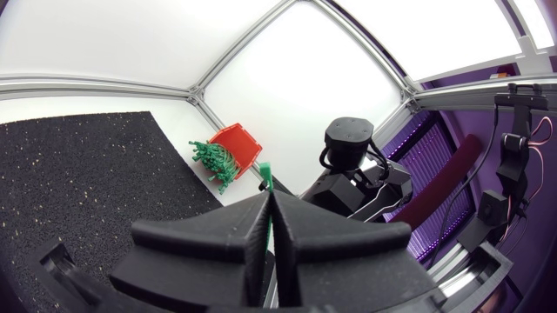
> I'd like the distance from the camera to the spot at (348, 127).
From the viewpoint of this photo, the spot at (348, 127) is 239 mm away.
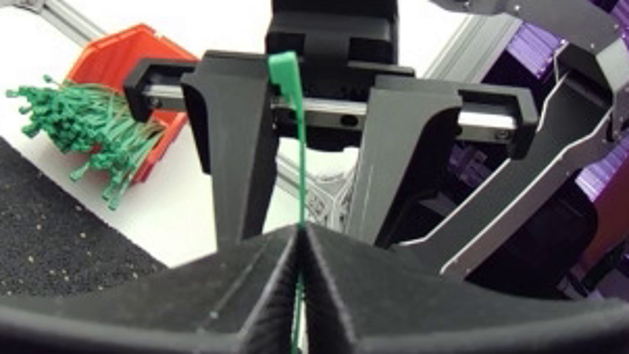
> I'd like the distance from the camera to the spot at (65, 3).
From the viewpoint of this photo, the spot at (65, 3) is 750 mm away.
